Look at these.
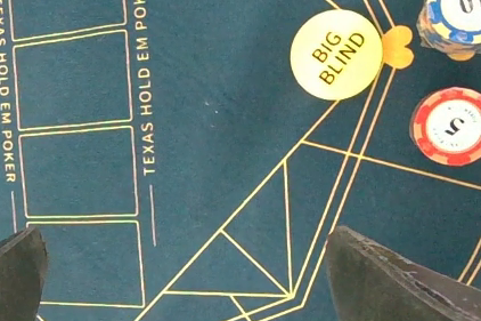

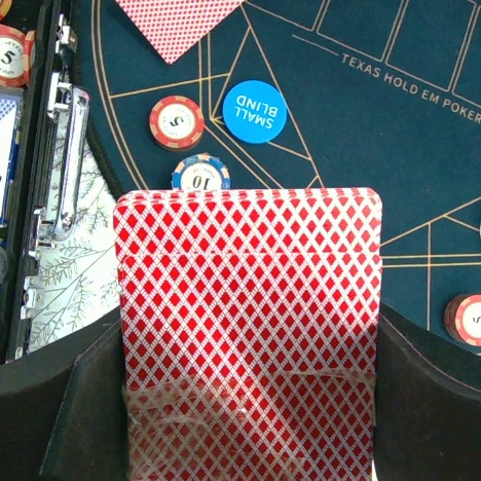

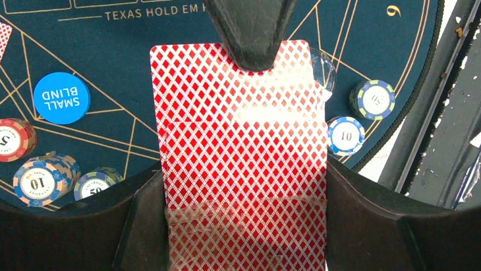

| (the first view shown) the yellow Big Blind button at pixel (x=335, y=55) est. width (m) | 0.050 |
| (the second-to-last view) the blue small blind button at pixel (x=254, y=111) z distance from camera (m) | 0.344 |
